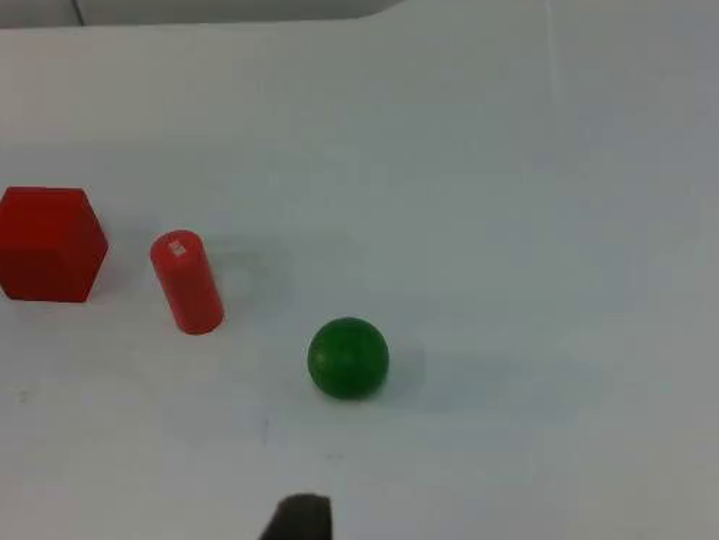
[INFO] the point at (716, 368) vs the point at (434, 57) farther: the point at (434, 57)
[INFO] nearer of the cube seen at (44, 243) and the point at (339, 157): the cube seen at (44, 243)
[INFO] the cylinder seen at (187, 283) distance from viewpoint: 0.48 m
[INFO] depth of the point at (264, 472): 0.45 m
